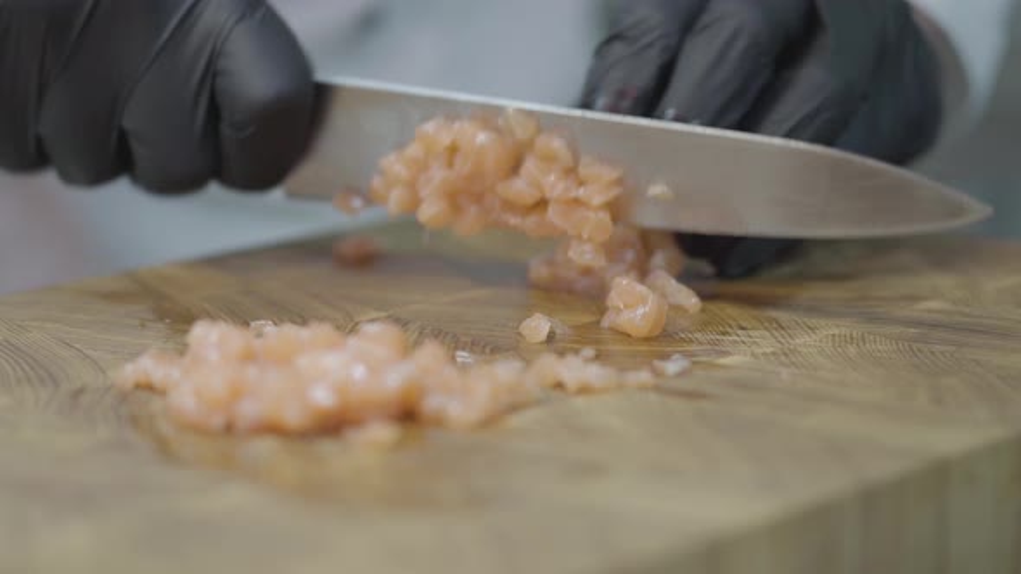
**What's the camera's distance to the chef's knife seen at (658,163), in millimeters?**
About 529 mm.

